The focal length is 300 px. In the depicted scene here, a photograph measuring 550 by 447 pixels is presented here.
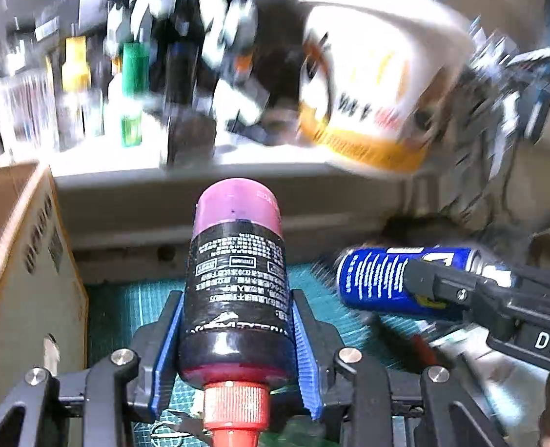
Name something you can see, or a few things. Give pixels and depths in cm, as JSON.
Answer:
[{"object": "shelf", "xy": [241, 170], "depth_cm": 23.2}, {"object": "can", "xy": [386, 276], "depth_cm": 17.2}, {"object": "green cutting mat", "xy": [122, 311], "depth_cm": 25.4}, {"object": "open cardboard box", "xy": [10, 247], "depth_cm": 9.4}]

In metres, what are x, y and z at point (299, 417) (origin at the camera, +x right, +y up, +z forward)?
(0.020, -0.127, 0.168)

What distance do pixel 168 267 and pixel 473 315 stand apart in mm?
287

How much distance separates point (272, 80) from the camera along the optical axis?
334 mm

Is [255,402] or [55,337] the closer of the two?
[255,402]

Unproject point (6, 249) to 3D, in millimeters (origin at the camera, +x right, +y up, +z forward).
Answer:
(-115, -12, 91)

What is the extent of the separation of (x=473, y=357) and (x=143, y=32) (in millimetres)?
459

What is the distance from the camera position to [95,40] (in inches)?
7.77

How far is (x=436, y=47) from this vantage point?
6.75 inches

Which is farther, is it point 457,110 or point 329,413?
point 457,110

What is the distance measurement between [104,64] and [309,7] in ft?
0.595

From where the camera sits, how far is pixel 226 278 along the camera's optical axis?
9.6cm

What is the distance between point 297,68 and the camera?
335 millimetres

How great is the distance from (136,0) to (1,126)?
0.480 ft

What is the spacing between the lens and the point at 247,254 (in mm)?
104

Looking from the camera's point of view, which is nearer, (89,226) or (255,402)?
(255,402)

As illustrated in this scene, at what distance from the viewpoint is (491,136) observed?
0.790 feet

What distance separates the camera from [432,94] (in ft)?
0.660
